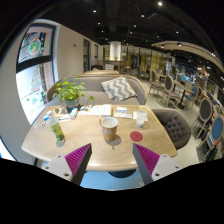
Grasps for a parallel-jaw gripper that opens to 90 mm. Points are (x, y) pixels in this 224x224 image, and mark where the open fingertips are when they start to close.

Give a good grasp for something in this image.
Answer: [[101, 130], [118, 130]]

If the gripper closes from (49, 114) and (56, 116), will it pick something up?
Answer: Yes

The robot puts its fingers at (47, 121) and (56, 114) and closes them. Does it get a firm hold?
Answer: Yes

